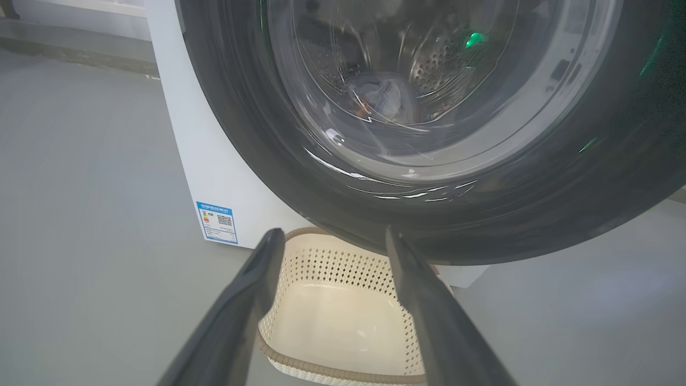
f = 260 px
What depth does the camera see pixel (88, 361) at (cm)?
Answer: Roughly 38.5 cm.
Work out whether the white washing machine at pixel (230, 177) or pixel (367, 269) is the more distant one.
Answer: Pixel (367, 269) is further.
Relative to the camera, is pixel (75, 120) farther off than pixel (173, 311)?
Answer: Yep
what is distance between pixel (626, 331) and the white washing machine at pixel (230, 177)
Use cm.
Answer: The distance is about 92.2 cm.
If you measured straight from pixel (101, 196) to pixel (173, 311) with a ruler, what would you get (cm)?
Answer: 38.5 cm
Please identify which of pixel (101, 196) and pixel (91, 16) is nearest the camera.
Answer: I'd say pixel (101, 196).
